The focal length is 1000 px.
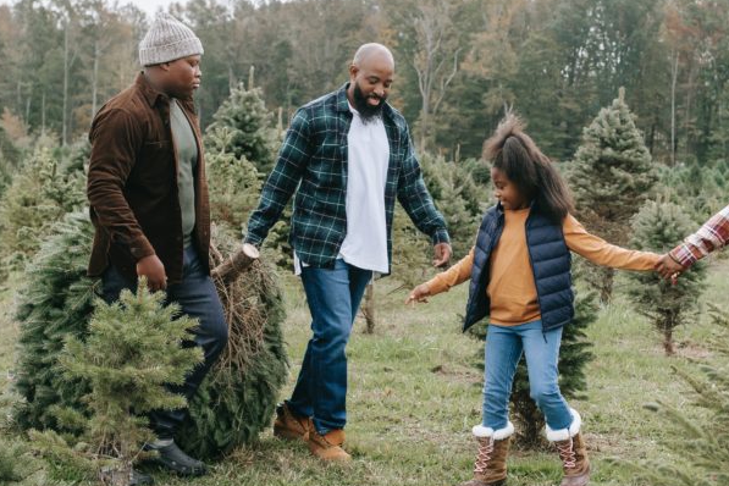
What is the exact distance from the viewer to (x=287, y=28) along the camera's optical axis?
183 ft

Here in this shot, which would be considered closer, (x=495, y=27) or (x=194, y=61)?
(x=194, y=61)

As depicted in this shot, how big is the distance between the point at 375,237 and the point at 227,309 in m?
0.92

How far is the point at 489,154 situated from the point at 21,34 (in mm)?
63252

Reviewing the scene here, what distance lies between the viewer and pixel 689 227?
1282 cm

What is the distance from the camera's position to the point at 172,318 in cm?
510

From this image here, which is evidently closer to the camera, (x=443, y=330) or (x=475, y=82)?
(x=443, y=330)

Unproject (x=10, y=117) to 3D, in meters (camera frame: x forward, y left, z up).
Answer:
(52.26, 17.63, 6.26)

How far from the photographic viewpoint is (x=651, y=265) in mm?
4951

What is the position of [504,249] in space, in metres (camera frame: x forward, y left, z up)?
(5.25, -0.74, -0.04)

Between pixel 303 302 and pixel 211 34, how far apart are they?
1875 inches

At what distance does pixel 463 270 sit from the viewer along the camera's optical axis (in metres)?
5.48

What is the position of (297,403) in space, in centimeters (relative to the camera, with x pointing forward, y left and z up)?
(606, 40, -96)

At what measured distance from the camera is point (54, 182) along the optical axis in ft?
57.3

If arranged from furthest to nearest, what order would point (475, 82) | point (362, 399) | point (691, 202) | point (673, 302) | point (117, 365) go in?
point (475, 82), point (691, 202), point (673, 302), point (362, 399), point (117, 365)

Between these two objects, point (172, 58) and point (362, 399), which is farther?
point (362, 399)

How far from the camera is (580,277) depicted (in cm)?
1730

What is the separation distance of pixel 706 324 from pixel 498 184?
8.43 metres

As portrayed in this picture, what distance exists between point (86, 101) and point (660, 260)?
56123mm

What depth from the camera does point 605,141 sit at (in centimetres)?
1785

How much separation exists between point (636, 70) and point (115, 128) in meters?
53.5

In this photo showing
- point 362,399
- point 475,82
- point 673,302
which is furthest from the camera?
point 475,82

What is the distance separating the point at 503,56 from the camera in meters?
50.1
